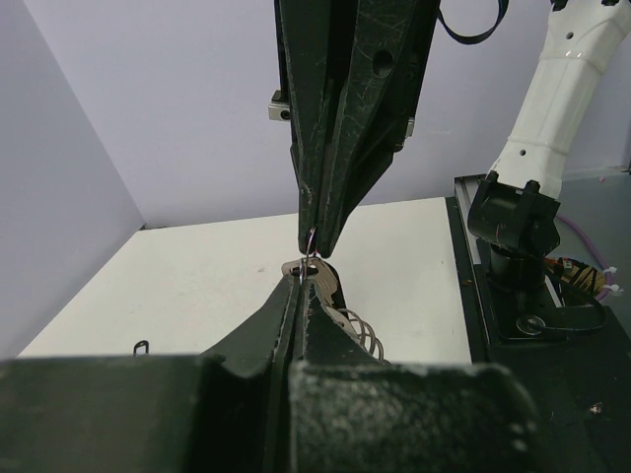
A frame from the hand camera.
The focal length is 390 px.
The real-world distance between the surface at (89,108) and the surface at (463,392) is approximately 96.3 cm.
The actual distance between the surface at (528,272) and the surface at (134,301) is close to 61.9 cm.
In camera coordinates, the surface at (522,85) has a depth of 64.0 cm.
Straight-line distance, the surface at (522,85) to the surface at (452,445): 75.0 cm.
